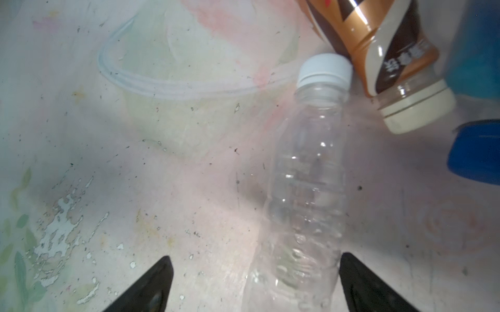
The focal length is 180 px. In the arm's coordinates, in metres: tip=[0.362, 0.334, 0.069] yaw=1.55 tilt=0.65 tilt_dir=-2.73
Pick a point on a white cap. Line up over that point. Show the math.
White cap: at (414, 112)
Spot straight below the gripper: (271, 236)
Gap right in the image ≈ 0.089 m
Gap up in the image ≈ 0.078 m
Image right, in the arm's axes = (cos(yaw), sin(yaw)) = (cos(1.55), sin(1.55)) = (0.021, 1.000)
Image up, in the arm's axes = (-sin(yaw), cos(yaw)) = (-1.000, 0.021)
Move = gap right × image right + gap up × image up = 0.089 × (0.021, 1.000) + 0.078 × (-1.000, 0.021) = (-0.076, 0.091) m
New position = tip + move = (0.362, 0.334) + (-0.076, 0.091) = (0.286, 0.425) m
Length of the move = √((-0.076)² + 0.091²) = 0.119 m
Already lined up (within 0.02 m)? 0.119 ≥ 0.02, so no
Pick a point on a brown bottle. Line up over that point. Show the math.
Brown bottle: at (372, 30)
Spot straight below the gripper: (271, 236)
Gap right in the image ≈ 0.068 m
Gap up in the image ≈ 0.118 m
Image right, in the arm's axes = (cos(yaw), sin(yaw)) = (cos(1.55), sin(1.55)) = (0.021, 1.000)
Image up, in the arm's axes = (-sin(yaw), cos(yaw)) = (-1.000, 0.021)
Move = gap right × image right + gap up × image up = 0.068 × (0.021, 1.000) + 0.118 × (-1.000, 0.021) = (-0.117, 0.070) m
New position = tip + move = (0.362, 0.334) + (-0.117, 0.070) = (0.245, 0.404) m
Length of the move = √((-0.117)² + 0.070²) = 0.136 m
Already lined up (within 0.02 m)? 0.136 ≥ 0.02, so no
